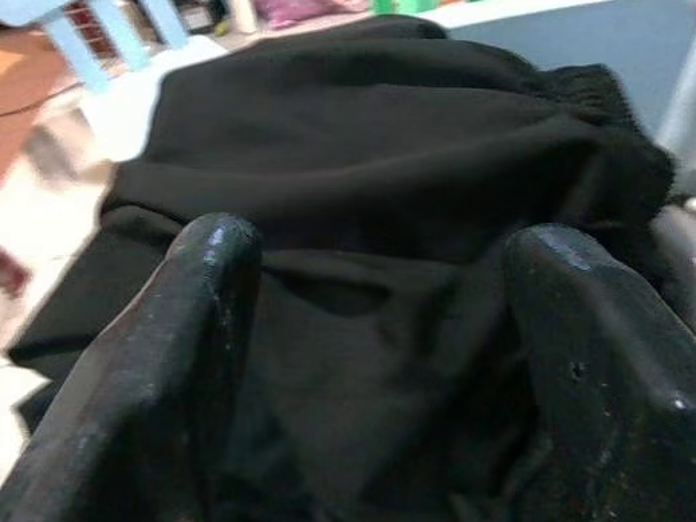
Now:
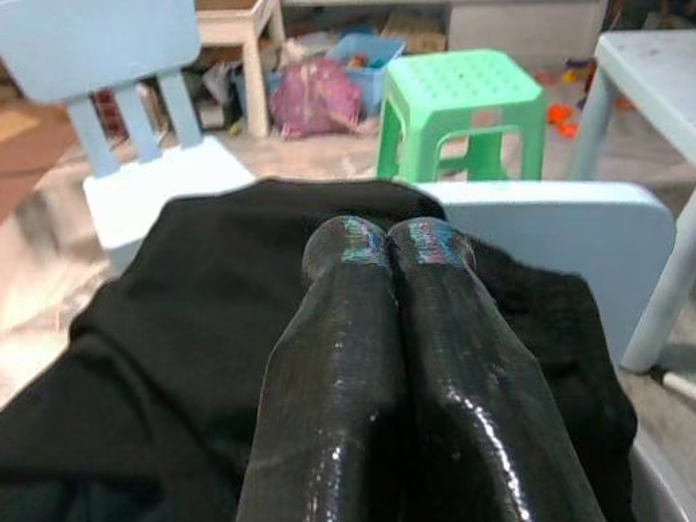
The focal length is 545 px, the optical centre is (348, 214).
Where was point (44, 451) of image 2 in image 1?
[99, 314]
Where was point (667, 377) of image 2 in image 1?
[691, 202]
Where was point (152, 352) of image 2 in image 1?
[179, 207]
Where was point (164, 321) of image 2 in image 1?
[185, 179]
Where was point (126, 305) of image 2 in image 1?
[145, 173]
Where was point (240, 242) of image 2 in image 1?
[246, 94]
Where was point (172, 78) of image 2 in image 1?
out of view
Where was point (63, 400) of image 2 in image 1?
[105, 268]
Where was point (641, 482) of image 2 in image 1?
[678, 261]
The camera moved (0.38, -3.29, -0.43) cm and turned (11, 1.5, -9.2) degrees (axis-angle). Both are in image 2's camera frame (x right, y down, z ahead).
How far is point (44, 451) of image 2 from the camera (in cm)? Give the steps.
Same point in image 1: (99, 314)
Lens distortion: small
With the camera's turn undone = (99, 314) rotated by (-11, -1.5, 9.2) degrees = (46, 383)
Parallax in y = 383 - 451 = -68 px
Pixels from centre = 383 - 214 = 169 px
Depth = (focal length * move down - pixels from centre * move ahead) / parallax = (545 * (-3.29) - 169 * (-0.43)) / (-68) = (-1793.05 - (-72.67)) / (-68) = -1720.38 / (-68) = 25.3 cm
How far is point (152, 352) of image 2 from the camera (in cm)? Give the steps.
Same point in image 1: (179, 207)
Lens distortion: small
With the camera's turn undone = (179, 207) rotated by (-11, -1.5, 9.2) degrees = (156, 284)
Parallax in y = 284 - 352 = -68 px
Pixels from centre = 284 - 214 = 70 px
Depth = (focal length * move down - pixels from centre * move ahead) / parallax = (545 * (-3.29) - 70 * (-0.43)) / (-68) = (-1793.05 - (-30.1)) / (-68) = -1762.95 / (-68) = 25.9 cm
